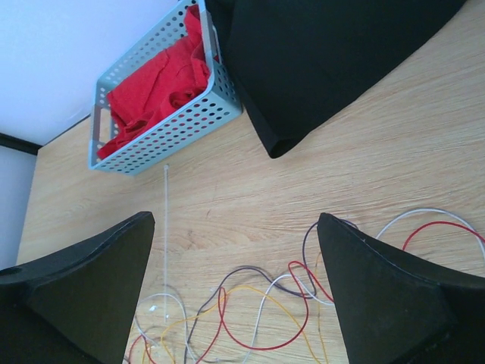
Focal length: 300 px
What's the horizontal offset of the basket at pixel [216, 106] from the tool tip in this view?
Left 1.3 inches
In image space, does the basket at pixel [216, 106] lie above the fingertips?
Yes
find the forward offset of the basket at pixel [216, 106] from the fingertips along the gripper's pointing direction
10.3 inches
